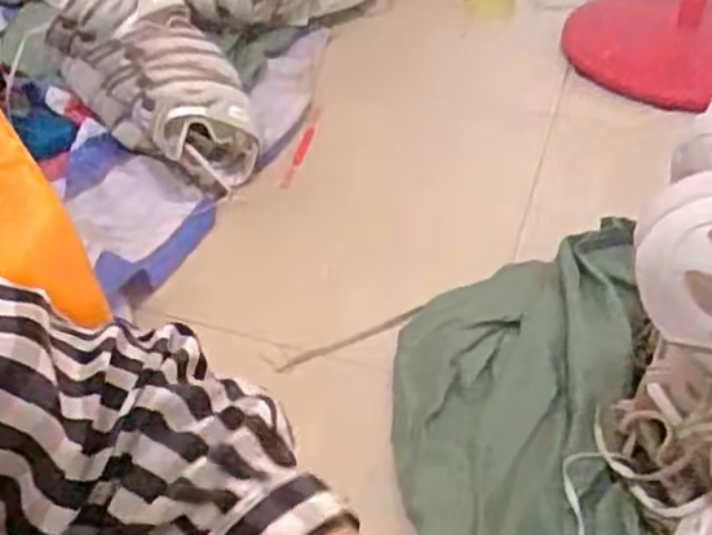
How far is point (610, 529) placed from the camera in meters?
0.834

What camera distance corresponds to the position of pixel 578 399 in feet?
3.049

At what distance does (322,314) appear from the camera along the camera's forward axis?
1.404 metres

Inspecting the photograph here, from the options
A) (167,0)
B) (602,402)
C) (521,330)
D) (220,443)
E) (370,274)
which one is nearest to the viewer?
(220,443)

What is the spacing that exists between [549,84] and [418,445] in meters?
0.874

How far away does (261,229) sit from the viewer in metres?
1.378

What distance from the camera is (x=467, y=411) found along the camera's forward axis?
0.948 metres

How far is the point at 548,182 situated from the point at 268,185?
498 millimetres

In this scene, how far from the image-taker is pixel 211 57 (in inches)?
56.32

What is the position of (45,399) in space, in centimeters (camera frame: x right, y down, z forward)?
(-9.1, 3.9, 25.1)

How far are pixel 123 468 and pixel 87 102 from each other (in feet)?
4.813

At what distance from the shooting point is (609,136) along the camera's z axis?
1.558 metres

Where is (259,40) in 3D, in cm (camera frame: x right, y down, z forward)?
(-21.6, -50.4, 191.1)

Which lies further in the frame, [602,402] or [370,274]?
[370,274]

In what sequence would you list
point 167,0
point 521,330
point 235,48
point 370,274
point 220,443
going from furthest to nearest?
point 235,48 → point 167,0 → point 370,274 → point 521,330 → point 220,443

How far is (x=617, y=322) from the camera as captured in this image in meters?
0.999

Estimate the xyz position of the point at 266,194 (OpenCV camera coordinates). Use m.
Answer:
(-0.144, -0.118, 1.392)

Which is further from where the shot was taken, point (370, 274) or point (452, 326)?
point (370, 274)

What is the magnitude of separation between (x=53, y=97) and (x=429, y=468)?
106.6 cm

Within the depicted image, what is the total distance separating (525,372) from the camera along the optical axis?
98.4cm

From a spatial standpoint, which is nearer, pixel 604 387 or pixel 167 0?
pixel 604 387

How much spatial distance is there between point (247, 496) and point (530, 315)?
0.842 meters

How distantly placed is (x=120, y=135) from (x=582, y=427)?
3.021 ft
